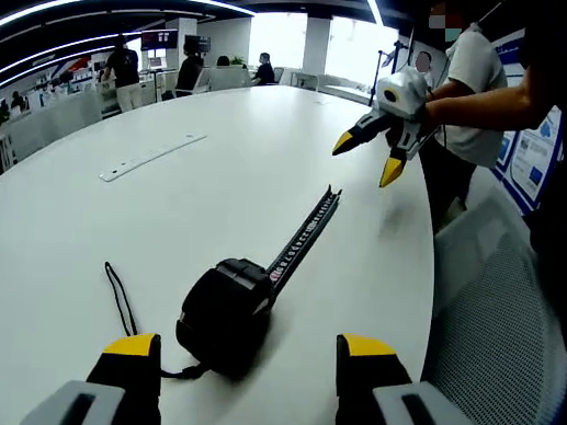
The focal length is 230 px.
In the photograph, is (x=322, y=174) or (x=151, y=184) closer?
(x=151, y=184)

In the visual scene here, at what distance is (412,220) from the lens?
398 mm

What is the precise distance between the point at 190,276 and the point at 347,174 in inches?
15.40

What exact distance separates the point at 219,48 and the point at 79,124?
6433mm

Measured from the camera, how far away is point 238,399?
141mm

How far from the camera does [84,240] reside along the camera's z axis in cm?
23.5

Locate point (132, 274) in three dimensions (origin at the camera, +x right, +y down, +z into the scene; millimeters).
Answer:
(-171, 68, 215)

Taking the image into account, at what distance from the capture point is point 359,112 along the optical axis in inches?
52.17

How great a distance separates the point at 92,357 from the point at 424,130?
1.792ft

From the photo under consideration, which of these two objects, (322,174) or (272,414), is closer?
(272,414)

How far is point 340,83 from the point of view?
4.740 m

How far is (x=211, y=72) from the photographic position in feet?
4.407

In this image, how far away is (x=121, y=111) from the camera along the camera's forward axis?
2332 mm

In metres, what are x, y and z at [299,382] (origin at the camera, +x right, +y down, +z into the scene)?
(0.019, 0.147, 0.162)

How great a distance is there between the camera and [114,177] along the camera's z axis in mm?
364

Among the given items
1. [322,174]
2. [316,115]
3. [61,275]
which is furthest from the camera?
[316,115]

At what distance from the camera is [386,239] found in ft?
1.113

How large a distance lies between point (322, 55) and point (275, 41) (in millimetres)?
1354

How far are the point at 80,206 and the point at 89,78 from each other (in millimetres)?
6046

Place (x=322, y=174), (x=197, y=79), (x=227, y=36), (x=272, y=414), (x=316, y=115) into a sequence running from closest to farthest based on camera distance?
(x=272, y=414), (x=322, y=174), (x=316, y=115), (x=197, y=79), (x=227, y=36)

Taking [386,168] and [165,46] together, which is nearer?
[386,168]

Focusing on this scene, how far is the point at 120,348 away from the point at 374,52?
598.9 cm

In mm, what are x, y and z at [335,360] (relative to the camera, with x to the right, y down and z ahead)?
(53, 138, 182)
